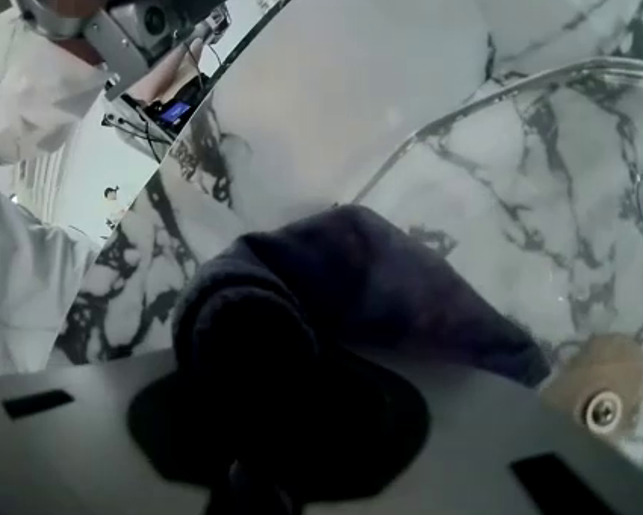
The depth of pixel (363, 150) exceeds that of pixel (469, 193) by 5.0 centimeters.
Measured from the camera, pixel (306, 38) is 12.5 centimeters away.
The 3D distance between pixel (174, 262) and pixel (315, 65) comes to 18.4 centimeters.
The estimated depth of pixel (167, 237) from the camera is 13.9 centimeters.
